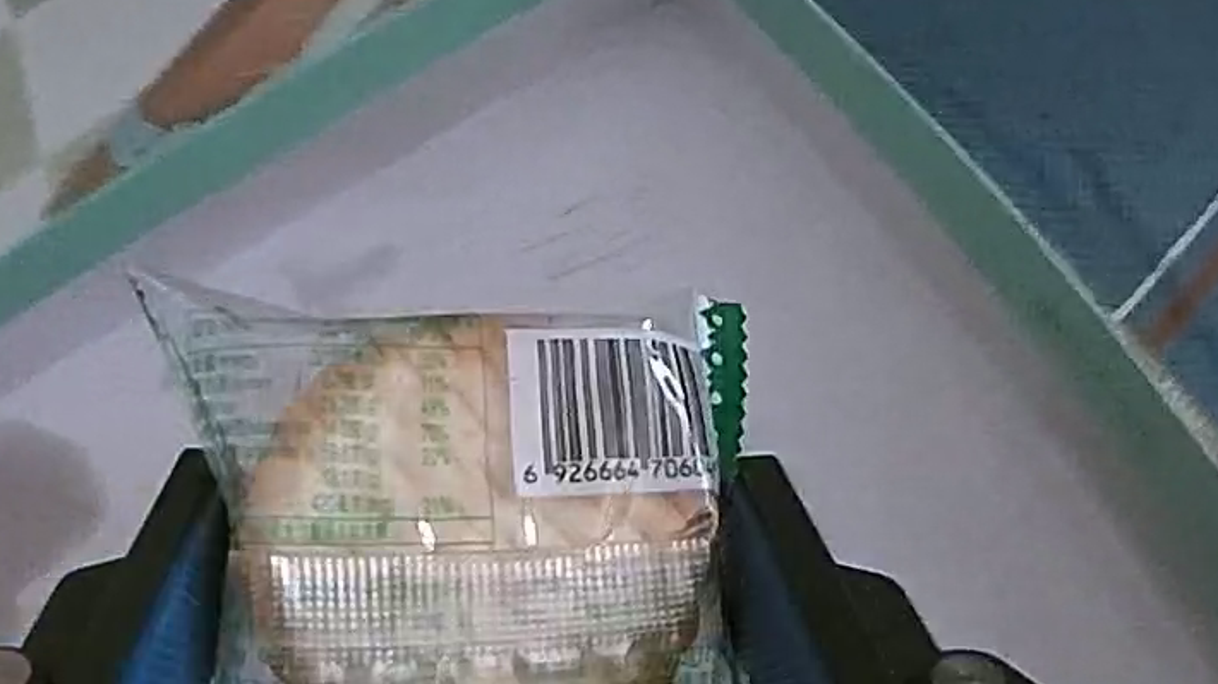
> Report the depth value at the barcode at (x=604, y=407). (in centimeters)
Its depth is about 10.8 cm.
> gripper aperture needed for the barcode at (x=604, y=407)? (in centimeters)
Somewhere near 2.0 cm.
